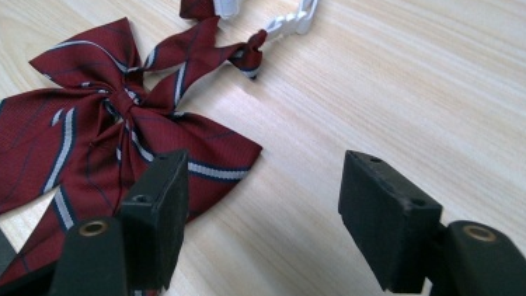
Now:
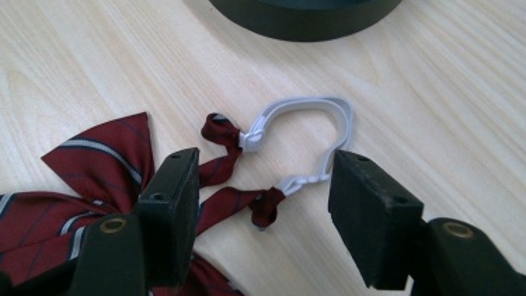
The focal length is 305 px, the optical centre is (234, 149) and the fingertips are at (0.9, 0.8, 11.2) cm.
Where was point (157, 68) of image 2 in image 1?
out of view
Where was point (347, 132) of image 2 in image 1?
out of view
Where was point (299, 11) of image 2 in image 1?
out of view
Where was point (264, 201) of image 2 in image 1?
[245, 55]
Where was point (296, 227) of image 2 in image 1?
[287, 73]
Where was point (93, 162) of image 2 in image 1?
[78, 54]
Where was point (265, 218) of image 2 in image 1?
[251, 62]
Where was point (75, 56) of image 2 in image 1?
out of view
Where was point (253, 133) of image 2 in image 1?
out of view
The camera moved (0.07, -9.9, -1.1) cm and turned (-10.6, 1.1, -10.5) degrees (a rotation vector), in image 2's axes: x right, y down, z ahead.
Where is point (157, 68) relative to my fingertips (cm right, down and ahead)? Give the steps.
Same point in image 1: out of view, so can't triangulate
Depth by eye ~ 18.0 cm
Right of the camera = (x - centre x) * depth / focal length = (157 - 234) * 18.0 / 305 = -4.5 cm
Down from the camera = (y - centre y) * depth / focal length = (68 - 149) * 18.0 / 305 = -4.8 cm
Offset = (right, down, depth) - fingertips = (-4.5, -4.8, 18.0) - (0.9, 0.8, 11.2) = (-5.4, -5.6, 6.8) cm
Between the fingers? no
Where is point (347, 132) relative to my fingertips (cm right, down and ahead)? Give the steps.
Same point in image 1: out of view, so can't triangulate
Depth by eye ~ 16.0 cm
Right of the camera = (x - centre x) * depth / focal length = (347 - 234) * 16.0 / 305 = 5.9 cm
Down from the camera = (y - centre y) * depth / focal length = (132 - 149) * 16.0 / 305 = -0.9 cm
Offset = (right, down, depth) - fingertips = (5.9, -0.9, 16.0) - (0.9, 0.8, 11.2) = (5.0, -1.7, 4.8) cm
Between the fingers? no
